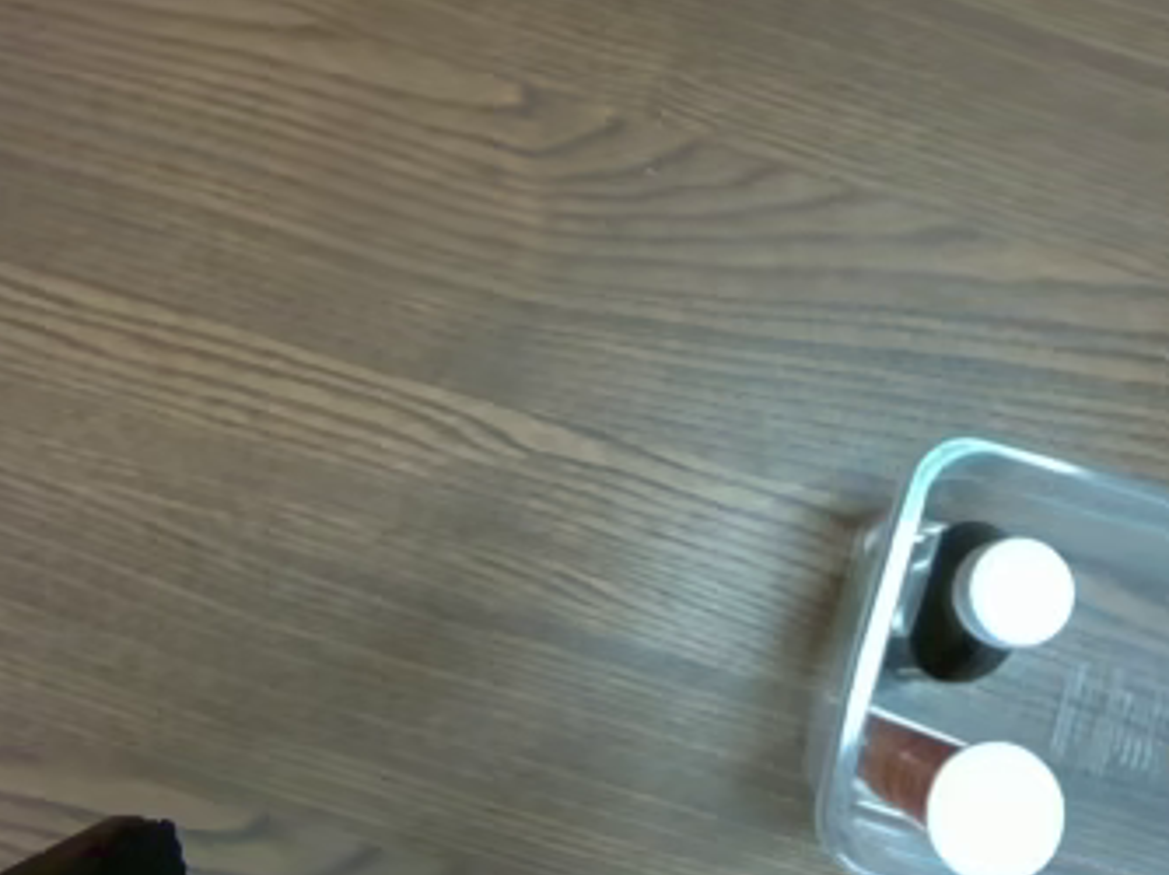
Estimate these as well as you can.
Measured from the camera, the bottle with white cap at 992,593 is 31.4 cm away.
